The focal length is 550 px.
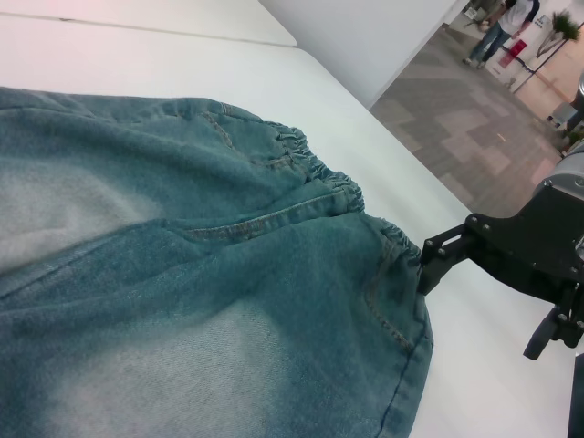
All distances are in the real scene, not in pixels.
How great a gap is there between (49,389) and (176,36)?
461 millimetres

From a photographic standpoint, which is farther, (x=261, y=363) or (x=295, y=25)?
(x=295, y=25)

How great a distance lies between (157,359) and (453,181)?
9.407 feet

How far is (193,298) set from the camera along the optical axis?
0.33 meters

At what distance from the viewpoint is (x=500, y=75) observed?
579.8cm

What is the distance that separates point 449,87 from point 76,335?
472.5 centimetres

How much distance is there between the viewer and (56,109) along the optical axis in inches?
15.01

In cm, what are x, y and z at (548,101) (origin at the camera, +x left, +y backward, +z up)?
(-263.0, -562.3, 120.3)

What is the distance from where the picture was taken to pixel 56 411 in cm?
24.7

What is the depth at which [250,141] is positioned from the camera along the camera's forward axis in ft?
1.69

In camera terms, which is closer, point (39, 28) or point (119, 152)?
point (119, 152)

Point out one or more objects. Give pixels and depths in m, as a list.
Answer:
- shorts (209,274): 0.340 m

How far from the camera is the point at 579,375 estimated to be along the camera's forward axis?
0.62m

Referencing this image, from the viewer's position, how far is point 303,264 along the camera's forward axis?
1.362 ft

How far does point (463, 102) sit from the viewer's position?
4502 millimetres

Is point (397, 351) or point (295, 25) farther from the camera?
point (295, 25)

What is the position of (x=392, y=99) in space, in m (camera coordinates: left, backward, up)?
(-0.646, -3.375, 0.738)

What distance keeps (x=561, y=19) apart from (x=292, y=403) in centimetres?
585.9
